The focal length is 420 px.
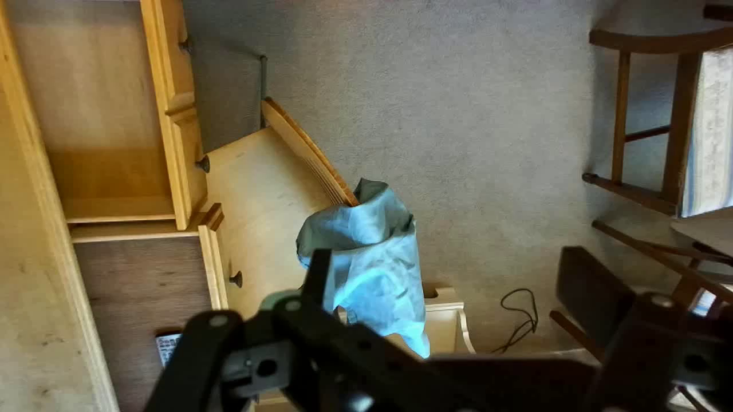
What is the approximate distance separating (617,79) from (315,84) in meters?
1.01

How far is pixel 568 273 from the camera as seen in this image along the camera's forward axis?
15.3 centimetres

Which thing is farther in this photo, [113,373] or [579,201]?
[579,201]

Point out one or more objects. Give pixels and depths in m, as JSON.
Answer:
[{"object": "drawer", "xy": [109, 103], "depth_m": 0.699}]

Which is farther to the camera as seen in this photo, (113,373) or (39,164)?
(113,373)

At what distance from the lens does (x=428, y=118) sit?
53.96 inches

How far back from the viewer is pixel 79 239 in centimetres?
64.9

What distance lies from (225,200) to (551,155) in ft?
3.64

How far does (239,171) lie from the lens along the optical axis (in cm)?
95.8

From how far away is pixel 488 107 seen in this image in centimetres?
138.7

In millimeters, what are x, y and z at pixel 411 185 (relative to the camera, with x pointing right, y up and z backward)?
(145, 80, -1440)

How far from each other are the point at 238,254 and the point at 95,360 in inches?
15.17

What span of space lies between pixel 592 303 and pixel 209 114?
129.7 cm

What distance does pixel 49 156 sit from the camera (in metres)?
0.71

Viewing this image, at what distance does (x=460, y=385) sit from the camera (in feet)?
0.26

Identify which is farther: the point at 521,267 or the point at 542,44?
the point at 521,267

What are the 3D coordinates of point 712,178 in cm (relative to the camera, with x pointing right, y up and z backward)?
(88.0, 7.6, -107.8)

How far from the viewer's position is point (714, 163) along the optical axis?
41.89 inches
